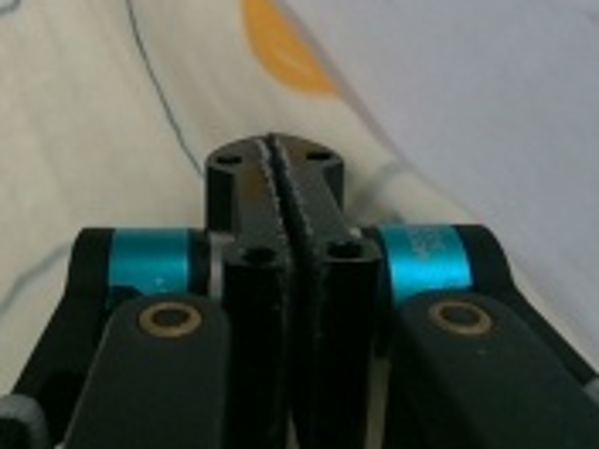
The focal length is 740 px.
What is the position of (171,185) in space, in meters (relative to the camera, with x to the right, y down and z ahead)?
(-0.022, -0.007, 0.122)

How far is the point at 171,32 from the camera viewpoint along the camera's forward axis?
13.3 centimetres

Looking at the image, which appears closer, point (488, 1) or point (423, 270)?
point (423, 270)

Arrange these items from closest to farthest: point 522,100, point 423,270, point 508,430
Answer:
point 508,430 < point 423,270 < point 522,100

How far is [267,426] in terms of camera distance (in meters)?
0.080

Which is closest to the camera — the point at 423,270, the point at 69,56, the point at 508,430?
the point at 508,430

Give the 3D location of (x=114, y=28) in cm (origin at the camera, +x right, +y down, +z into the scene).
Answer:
(-3.6, -3.8, 13.7)

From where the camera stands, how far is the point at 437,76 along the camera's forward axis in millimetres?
117

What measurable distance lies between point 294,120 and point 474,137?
0.028m

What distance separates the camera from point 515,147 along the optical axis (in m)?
0.111

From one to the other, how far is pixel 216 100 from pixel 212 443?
0.080 meters

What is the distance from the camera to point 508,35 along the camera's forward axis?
0.117m

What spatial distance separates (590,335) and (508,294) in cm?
2.5

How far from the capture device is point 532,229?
10.6cm

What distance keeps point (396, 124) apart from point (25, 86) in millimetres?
73

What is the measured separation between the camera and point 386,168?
0.113 meters

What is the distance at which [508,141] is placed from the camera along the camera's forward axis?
0.111 metres

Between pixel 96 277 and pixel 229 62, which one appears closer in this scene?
pixel 96 277

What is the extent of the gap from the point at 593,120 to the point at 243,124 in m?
0.052

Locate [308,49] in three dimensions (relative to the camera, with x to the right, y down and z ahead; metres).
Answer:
(0.001, -0.030, 0.124)

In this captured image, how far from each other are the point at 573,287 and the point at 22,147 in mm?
95

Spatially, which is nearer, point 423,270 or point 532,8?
point 423,270

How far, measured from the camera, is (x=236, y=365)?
0.258 ft
